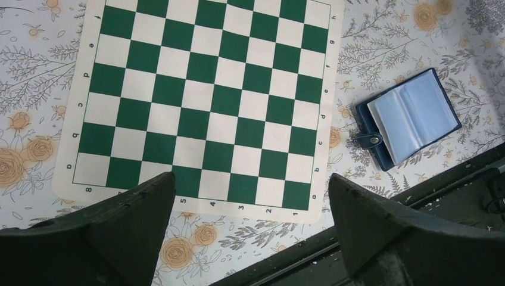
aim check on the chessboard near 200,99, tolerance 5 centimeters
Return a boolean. False
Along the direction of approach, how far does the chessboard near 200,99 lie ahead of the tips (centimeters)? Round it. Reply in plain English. Along where the gripper points, the separation between its tips and the chessboard near 200,99 is 18 centimeters.
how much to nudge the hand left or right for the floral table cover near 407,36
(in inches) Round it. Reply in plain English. The side-to-side move that centers the gripper on the floral table cover near 407,36 is 9 inches right.
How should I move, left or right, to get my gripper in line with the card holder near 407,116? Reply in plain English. To reach the card holder near 407,116, the hand has to go right.
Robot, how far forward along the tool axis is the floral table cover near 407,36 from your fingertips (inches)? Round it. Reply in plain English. Only counting the approach direction, the floral table cover near 407,36 is forward of the fingertip plane by 12 inches.
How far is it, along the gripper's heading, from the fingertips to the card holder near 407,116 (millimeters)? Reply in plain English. In the pointing direction, the distance still to close between the jaws and the card holder near 407,116 is 188 millimeters.
